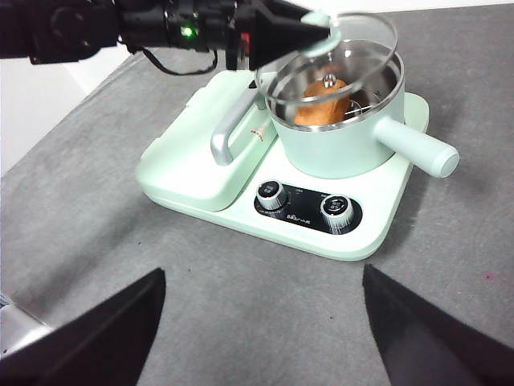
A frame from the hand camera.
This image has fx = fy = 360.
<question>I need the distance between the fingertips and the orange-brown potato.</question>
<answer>Right now, the orange-brown potato is 0.302 m from the gripper tips.</answer>
